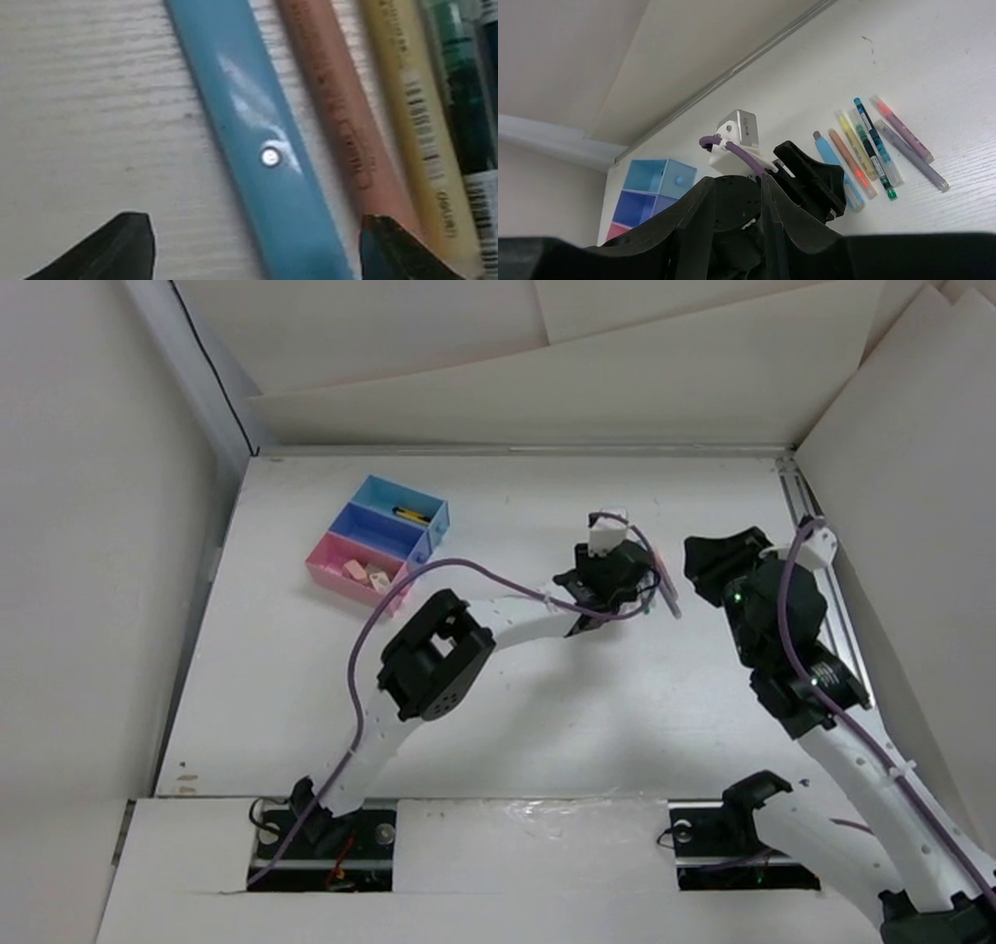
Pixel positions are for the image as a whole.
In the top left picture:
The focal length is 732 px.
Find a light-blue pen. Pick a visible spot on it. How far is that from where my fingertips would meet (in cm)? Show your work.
Where the fingertips would meet: at (254, 230), depth: about 14.9 cm
Light-blue pen: at (254, 138), depth: about 17.2 cm
Ahead = object depth - fingertip depth = 17.2 - 14.9 = 2.3 cm
Right of the fingertips: about -0.1 cm
Down from the fingertips: about -1.9 cm
Total distance = sqrt(ahead^2 + right^2 + down^2) = sqrt(2.3^2 + (-0.1)^2 + (-1.9)^2) = 3.0 cm
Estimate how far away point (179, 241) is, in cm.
17.4
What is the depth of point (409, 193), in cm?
18.5
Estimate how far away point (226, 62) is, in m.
0.17
